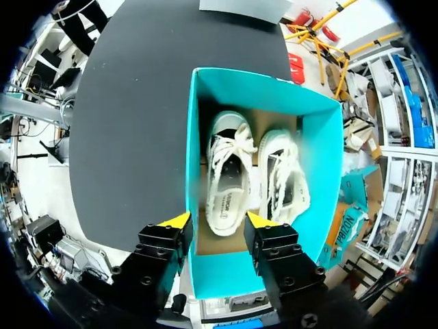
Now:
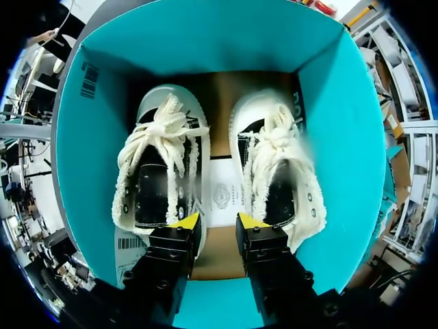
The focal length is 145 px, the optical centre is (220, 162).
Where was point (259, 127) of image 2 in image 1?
[280, 153]
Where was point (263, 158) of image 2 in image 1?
[282, 172]
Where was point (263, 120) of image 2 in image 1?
[283, 149]
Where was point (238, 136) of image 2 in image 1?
[268, 156]
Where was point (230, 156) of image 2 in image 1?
[257, 165]
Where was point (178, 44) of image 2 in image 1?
[250, 94]
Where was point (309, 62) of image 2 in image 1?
[312, 115]
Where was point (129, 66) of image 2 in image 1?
[210, 92]
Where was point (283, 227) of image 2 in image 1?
[288, 205]
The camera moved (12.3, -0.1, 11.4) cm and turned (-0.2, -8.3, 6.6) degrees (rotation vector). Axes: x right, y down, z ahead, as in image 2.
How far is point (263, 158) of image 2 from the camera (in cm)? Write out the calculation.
Match in image 1: (282, 172)
Lens distortion: too large to triangulate
Estimated depth ≈ 13.3 cm
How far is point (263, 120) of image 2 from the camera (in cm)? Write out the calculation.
Match in image 1: (283, 149)
Lens distortion: too large to triangulate
Estimated depth ≈ 15.3 cm
